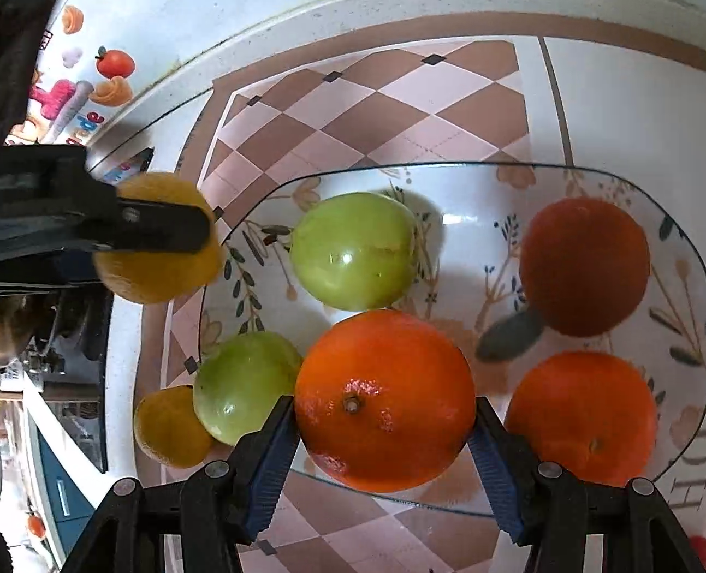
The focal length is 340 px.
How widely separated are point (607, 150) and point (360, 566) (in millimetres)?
290

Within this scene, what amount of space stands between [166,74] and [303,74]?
0.686 ft

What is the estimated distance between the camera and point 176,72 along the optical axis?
11.89 inches

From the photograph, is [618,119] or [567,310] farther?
[618,119]

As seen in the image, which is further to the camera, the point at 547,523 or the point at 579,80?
the point at 579,80

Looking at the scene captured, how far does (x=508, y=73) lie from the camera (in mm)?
179

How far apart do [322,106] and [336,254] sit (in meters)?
0.164

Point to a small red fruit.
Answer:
(700, 549)

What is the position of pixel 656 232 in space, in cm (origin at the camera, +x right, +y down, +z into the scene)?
(13.7, -2.9, 10.6)

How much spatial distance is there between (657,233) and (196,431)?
0.913 feet

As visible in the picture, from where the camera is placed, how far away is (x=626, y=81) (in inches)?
5.58

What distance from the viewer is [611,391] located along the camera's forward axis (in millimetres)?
81

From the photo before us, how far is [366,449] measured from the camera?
0.086 metres

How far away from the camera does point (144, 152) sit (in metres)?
0.352

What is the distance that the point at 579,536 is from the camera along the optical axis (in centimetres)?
4.0

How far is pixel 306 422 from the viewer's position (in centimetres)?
9.6

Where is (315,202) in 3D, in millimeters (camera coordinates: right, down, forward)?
(-22, -49, 190)

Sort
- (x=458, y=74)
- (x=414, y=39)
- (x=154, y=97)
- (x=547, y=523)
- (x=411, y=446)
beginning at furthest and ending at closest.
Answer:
1. (x=154, y=97)
2. (x=414, y=39)
3. (x=458, y=74)
4. (x=411, y=446)
5. (x=547, y=523)
